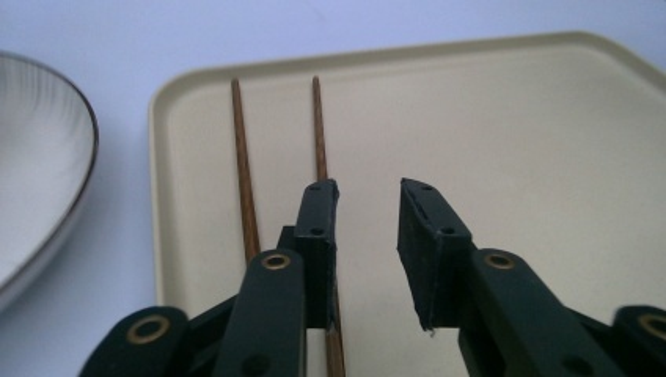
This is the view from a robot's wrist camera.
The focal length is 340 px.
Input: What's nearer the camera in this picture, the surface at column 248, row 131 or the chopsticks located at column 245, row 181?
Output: chopsticks located at column 245, row 181
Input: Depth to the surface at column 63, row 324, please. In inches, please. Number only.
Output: 5.1
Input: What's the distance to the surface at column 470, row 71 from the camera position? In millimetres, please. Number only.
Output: 262
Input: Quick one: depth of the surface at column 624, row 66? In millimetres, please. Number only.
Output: 288
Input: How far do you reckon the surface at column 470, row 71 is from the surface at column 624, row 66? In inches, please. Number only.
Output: 5.7
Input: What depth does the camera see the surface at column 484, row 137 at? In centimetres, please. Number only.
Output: 21.7
